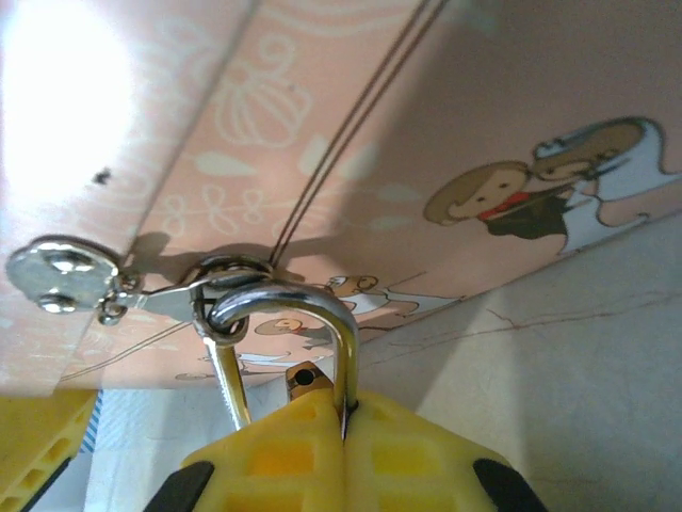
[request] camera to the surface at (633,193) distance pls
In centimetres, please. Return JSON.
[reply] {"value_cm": 6.1}
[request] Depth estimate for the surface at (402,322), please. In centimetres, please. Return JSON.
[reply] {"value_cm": 10.8}
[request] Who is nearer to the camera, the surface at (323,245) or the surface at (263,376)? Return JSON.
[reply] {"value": "surface at (323,245)"}
